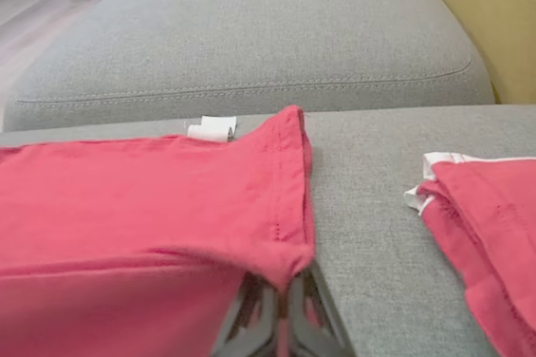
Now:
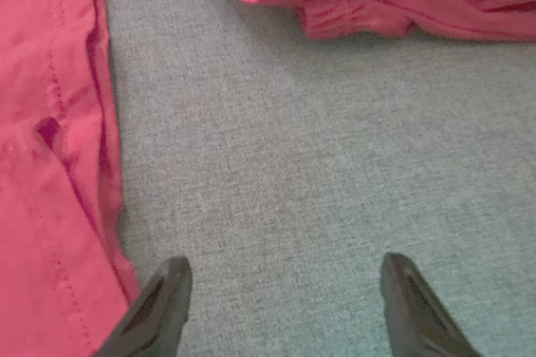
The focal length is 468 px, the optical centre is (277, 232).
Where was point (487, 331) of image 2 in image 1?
out of view
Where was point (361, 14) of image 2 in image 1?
out of view
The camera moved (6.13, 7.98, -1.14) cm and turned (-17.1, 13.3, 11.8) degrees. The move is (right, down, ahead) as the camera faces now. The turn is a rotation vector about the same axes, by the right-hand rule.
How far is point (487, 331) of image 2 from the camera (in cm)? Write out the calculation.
Same point in image 1: out of view, so can't triangulate
Estimated depth ≈ 12.5 cm
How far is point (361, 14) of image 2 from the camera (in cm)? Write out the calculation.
Same point in image 1: out of view, so can't triangulate
Estimated depth ≈ 16.4 cm
